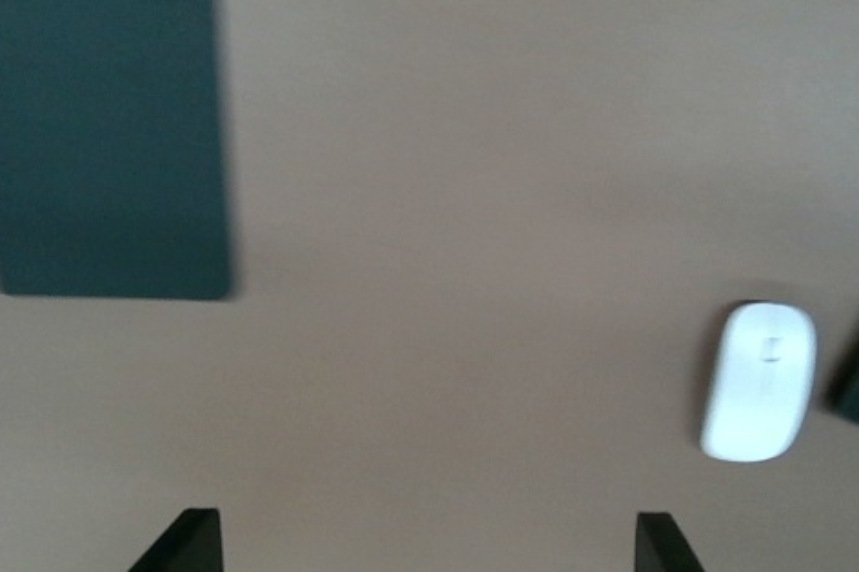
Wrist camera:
**Question:** Please work out how wide the white mouse is. Give it in centimeters.
**Answer:** 6.4 cm

